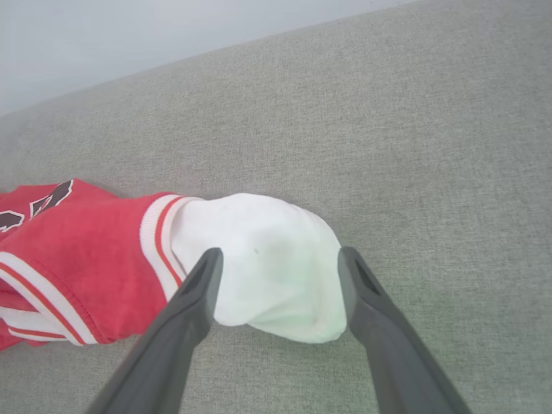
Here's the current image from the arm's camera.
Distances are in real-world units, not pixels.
From point (x=290, y=229) to point (x=124, y=86) it is 31.2 cm.
From the look of it, point (x=103, y=245) is 16.5 cm from the camera.
Point (x=124, y=86) has a depth from the camera of 33.7 cm.
The distance from the camera to point (x=237, y=53) is 30.4 cm.
Point (x=50, y=292) sits 16.9 cm from the camera.
Along the camera's viewing axis, point (x=118, y=228) is 16.3 cm out.
